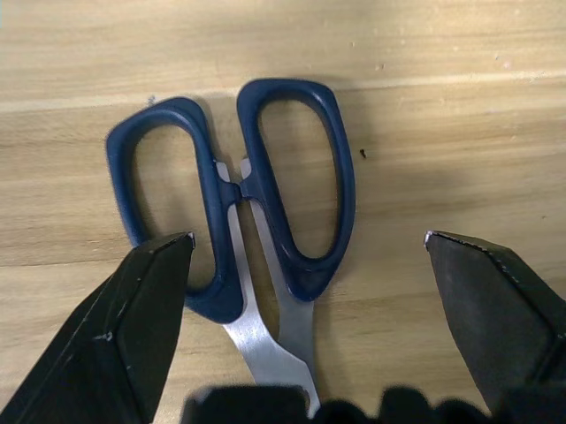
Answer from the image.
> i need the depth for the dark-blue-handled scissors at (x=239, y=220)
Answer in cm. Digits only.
12.5
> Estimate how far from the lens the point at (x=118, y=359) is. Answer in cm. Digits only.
6.2
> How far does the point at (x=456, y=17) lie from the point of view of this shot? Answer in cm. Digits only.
14.1
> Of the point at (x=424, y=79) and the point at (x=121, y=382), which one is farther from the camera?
point at (x=424, y=79)
